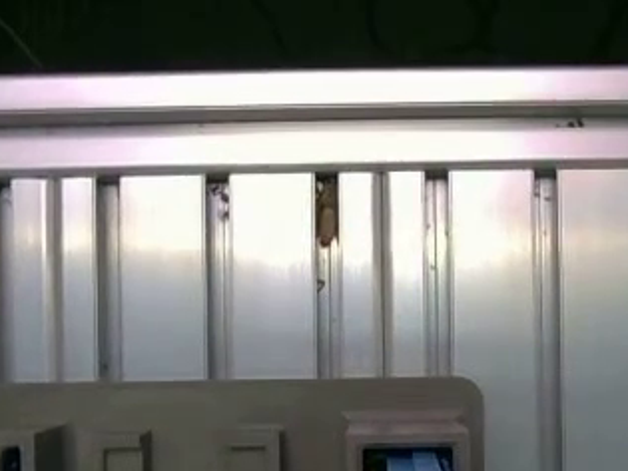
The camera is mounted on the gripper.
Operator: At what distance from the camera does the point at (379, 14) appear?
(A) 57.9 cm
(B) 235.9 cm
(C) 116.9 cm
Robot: (C) 116.9 cm
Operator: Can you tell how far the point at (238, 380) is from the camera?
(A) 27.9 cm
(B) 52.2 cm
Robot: (A) 27.9 cm
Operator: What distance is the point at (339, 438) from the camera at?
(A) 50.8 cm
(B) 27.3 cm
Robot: (B) 27.3 cm
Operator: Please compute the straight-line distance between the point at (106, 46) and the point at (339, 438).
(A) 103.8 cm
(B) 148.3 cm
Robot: (A) 103.8 cm
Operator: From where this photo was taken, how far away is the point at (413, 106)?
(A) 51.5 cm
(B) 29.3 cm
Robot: (B) 29.3 cm
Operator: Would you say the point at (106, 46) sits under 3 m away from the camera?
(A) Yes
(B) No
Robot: (A) Yes
